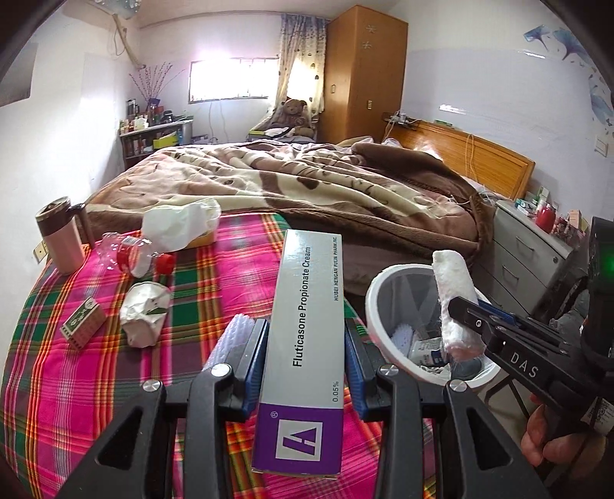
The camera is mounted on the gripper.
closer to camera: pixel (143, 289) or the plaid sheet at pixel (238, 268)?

Pixel (143, 289)

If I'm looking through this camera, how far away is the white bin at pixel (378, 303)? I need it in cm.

About 32.6 centimetres

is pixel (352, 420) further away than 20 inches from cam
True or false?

False

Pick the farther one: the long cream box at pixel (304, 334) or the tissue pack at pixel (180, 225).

The tissue pack

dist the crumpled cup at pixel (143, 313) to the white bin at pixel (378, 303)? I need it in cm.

About 30.7 centimetres

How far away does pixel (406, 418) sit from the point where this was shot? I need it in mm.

About 53 millimetres

